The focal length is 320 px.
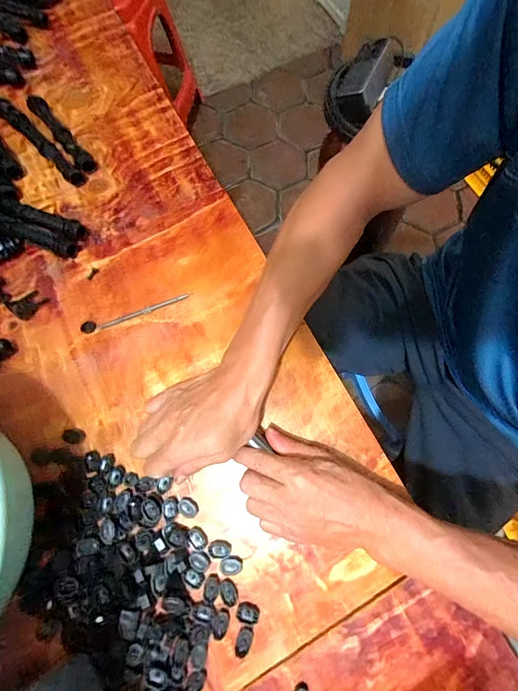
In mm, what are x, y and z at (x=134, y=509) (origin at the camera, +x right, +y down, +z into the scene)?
(-123, 166, 339)

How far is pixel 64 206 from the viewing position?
44.9 cm

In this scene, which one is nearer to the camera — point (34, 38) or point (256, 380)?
point (256, 380)

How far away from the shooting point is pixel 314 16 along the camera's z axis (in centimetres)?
120.1

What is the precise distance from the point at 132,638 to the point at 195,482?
0.137 m

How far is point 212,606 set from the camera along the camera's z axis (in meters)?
0.315

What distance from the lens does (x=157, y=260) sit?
41.4 cm

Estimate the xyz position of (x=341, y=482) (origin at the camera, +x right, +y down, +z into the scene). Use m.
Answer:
(0.078, 0.125, 0.284)

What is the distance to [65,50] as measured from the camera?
0.510 metres

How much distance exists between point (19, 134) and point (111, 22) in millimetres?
242

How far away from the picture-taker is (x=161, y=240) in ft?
1.385

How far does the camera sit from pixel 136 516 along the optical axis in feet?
1.104

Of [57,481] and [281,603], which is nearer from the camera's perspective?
[281,603]

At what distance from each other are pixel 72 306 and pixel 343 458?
0.364 m

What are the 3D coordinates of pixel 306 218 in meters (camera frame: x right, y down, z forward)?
(0.051, -0.129, 0.316)

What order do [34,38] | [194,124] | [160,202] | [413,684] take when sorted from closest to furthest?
[413,684] < [160,202] < [34,38] < [194,124]

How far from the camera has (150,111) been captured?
47.6cm

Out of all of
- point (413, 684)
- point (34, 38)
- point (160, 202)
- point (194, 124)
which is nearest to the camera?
point (413, 684)

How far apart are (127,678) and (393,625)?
24.8cm

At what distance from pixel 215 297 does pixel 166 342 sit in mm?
79

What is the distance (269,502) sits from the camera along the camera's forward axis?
0.290 meters

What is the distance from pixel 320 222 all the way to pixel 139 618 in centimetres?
41.5
